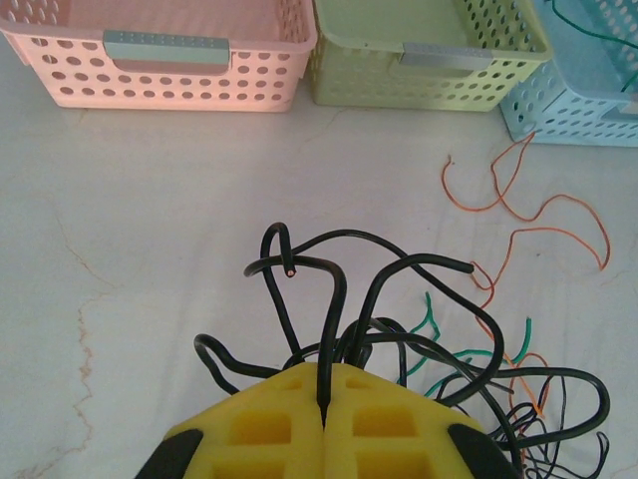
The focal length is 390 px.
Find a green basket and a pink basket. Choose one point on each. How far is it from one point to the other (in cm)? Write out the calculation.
Green basket: at (406, 54), depth ≈ 30.3 cm
Pink basket: at (233, 55), depth ≈ 27.8 cm
Gap in the image plane ≈ 12.9 cm
Depth gap = 30.3 − 27.8 = 2.5 cm
Distance = √(gap in the image plane² + depth gap²) = √(12.9² + 2.5²) = 13.1 cm
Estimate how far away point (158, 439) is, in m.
0.240
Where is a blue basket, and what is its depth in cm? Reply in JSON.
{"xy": [572, 102], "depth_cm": 34.2}
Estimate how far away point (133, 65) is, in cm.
27.6
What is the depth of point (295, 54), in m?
0.287
